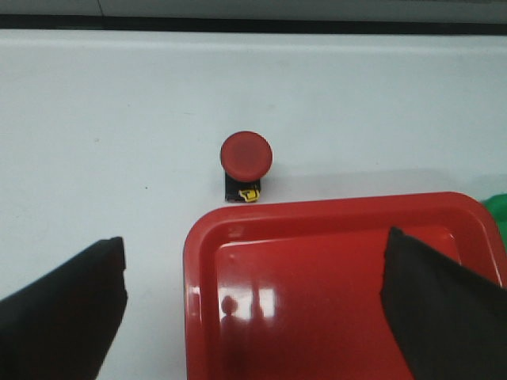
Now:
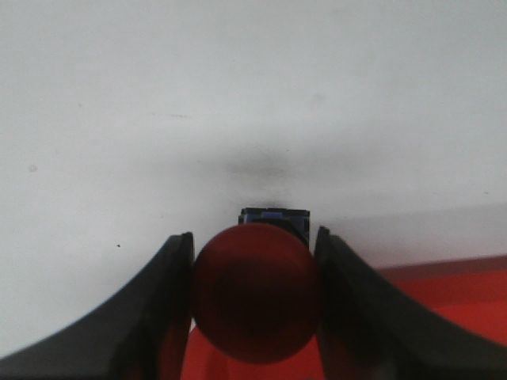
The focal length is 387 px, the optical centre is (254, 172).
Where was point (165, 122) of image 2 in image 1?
[179, 117]
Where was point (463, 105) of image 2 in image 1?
[359, 114]
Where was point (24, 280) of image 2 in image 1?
[85, 207]
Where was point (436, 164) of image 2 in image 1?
[345, 146]
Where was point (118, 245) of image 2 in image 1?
[146, 188]
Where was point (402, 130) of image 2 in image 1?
[323, 126]
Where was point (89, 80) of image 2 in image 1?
[134, 93]
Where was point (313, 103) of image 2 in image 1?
[269, 109]
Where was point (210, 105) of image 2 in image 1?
[206, 109]
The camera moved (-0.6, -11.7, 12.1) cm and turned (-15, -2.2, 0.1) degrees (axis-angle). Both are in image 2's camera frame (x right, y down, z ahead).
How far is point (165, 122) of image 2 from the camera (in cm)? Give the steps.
Same point in image 1: (179, 117)
Lens distortion: small
Without the rotation = (179, 117) rotated by (15, 2.2, -0.1) degrees = (189, 8)
Shift in y = 8 - 122 = -114 px
Pixels from centre = 8 - 172 = -164 px
Depth = (focal length · move down - pixels from centre · move ahead) / shift = (387 · (-11.7) - (-164) · 12.1) / (-114) = (-4527.9 - (-1984.4)) / (-114) = -2543.5 / (-114) = 22.3 cm
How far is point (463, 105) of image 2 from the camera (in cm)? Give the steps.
Same point in image 1: (359, 114)
Lens distortion: small
Without the rotation = (359, 114) rotated by (15, 2.2, -0.1) degrees = (384, 2)
Shift in y = 2 - 105 = -103 px
Pixels from centre = 2 - 172 = -170 px
Depth = (focal length · move down - pixels from centre · move ahead) / shift = (387 · (-11.7) - (-170) · 12.1) / (-103) = (-4527.9 - (-2057)) / (-103) = -2470.9 / (-103) = 24.0 cm
